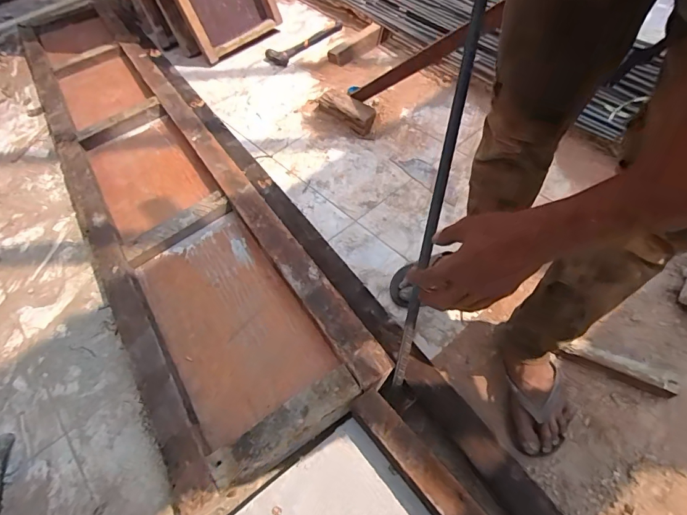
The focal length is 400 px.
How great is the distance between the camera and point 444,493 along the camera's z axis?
56.5cm

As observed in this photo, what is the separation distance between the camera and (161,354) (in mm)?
782

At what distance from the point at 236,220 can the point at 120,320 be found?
35.9 centimetres

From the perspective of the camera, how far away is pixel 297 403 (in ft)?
2.275

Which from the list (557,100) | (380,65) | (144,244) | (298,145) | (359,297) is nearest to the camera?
(557,100)

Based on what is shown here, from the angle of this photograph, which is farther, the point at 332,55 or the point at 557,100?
the point at 332,55

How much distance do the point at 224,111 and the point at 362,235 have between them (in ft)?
2.548

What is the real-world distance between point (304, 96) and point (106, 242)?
2.753 ft

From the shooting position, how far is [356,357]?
2.373 ft

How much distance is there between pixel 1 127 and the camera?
1373 mm

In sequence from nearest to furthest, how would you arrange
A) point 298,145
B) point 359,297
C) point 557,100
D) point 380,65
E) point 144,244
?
point 557,100
point 359,297
point 144,244
point 298,145
point 380,65

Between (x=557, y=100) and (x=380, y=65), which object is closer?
(x=557, y=100)

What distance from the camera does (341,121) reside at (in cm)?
130.5

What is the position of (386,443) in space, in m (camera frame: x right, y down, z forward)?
(0.066, 0.288, 0.618)

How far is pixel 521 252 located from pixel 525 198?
32.8cm

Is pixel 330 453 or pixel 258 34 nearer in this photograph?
pixel 330 453

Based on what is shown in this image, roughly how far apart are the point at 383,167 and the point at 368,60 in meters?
0.599

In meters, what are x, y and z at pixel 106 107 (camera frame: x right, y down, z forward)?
(-0.853, -0.540, 1.458)

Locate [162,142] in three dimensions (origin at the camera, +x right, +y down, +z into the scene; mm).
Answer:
(-585, -371, 1306)

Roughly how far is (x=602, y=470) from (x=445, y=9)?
62.99 inches

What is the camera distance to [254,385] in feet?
2.506

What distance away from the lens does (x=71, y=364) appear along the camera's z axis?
853 mm

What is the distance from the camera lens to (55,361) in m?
0.852
